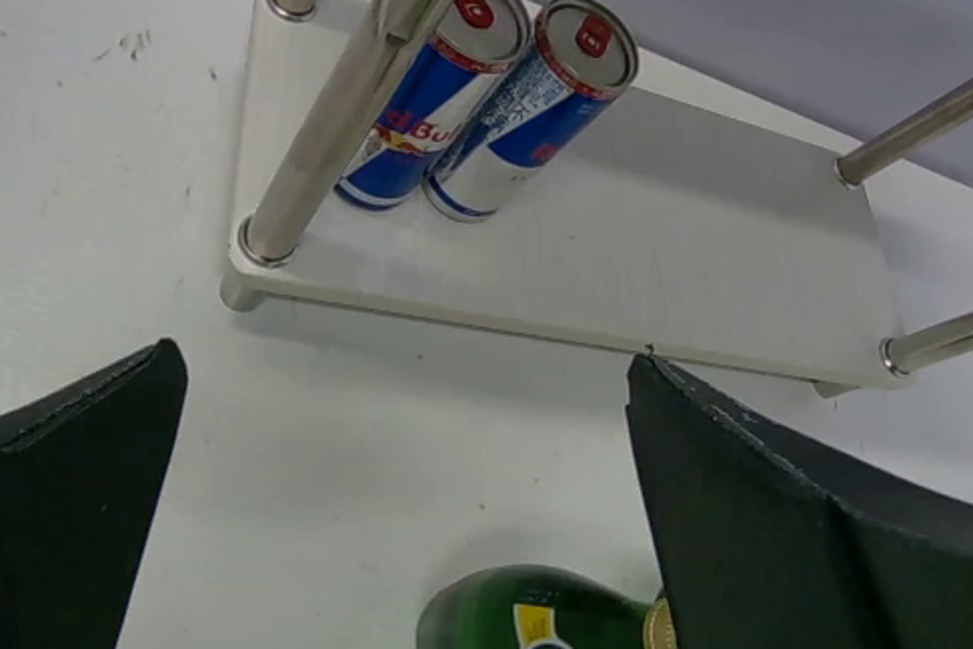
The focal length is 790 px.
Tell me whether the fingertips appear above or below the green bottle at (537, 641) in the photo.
In the photo, the fingertips are above the green bottle at (537, 641).

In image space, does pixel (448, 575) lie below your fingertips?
Yes.

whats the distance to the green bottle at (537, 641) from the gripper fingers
The green bottle at (537, 641) sits 22.5 cm from the gripper's fingertips.

